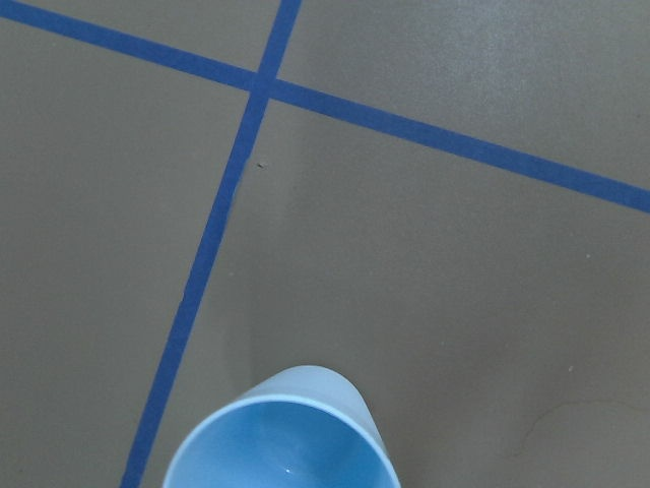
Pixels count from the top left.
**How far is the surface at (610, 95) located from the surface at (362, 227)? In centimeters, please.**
13.1

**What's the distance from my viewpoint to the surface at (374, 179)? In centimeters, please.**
22.7

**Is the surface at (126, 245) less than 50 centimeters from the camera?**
yes

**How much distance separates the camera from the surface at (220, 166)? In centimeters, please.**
23.3

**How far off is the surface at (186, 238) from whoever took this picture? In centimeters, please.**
23.4

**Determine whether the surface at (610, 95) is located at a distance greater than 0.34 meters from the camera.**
no

